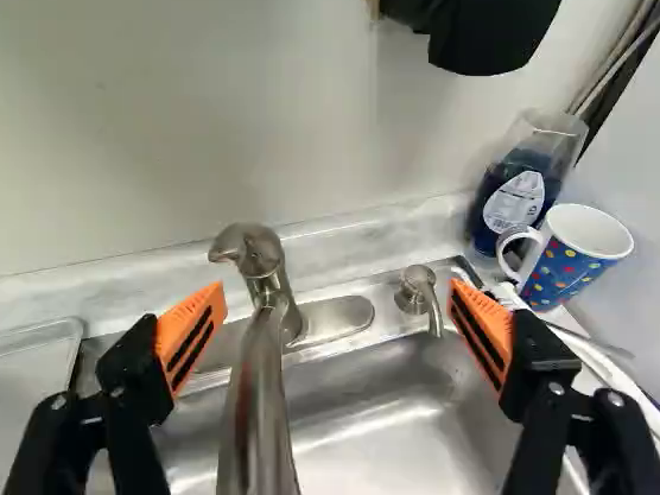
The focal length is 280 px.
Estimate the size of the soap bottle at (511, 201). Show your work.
True size ~ 21.3 cm
Edges: (485, 256), (555, 114)
Size in pixels = sqrt((555 - 485)**2 + (256 - 114)**2) = 158 px
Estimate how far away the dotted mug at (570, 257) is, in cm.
32.6
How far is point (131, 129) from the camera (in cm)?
26.5
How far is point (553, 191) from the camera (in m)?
0.348
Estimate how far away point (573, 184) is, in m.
0.380
